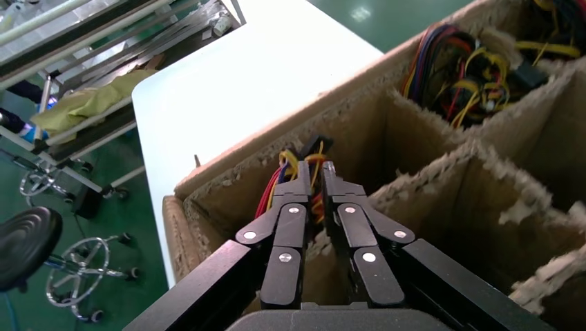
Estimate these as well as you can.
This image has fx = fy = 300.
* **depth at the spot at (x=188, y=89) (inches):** 31.5
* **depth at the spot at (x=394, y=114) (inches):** 9.7
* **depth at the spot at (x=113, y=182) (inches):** 63.9
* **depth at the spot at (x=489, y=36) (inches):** 9.7
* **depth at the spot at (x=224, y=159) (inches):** 8.9
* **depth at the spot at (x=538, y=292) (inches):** 5.7
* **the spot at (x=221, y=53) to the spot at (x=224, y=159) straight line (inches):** 28.4
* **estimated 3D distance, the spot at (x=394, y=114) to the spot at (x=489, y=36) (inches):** 4.0
